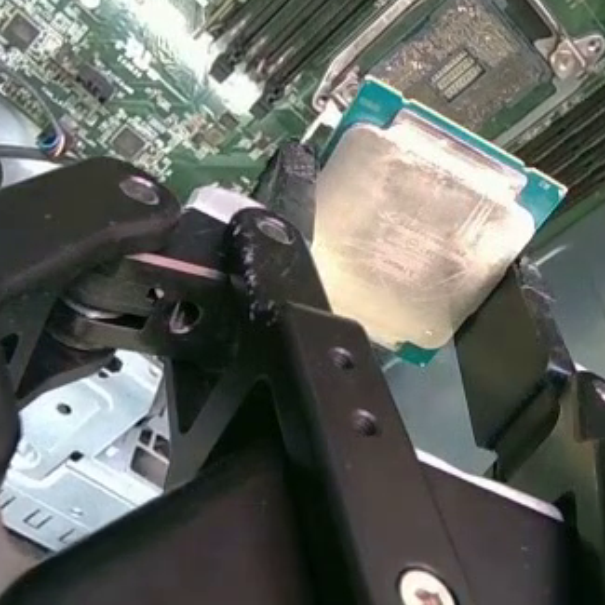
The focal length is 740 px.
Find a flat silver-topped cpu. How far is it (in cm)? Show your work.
Location: (423, 226)
Endpoints: (318, 176), (499, 280)
Span in pixels = sqrt((499 - 318)**2 + (280 - 176)**2) = 209 px
True span ~ 4.2 cm
Distance from the camera = focal length * true span / span in pixels = 740 * 4.2 / 209 = 14.9 cm
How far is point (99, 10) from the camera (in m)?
0.284
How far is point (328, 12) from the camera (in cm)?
28.1
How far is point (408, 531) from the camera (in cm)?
6.8
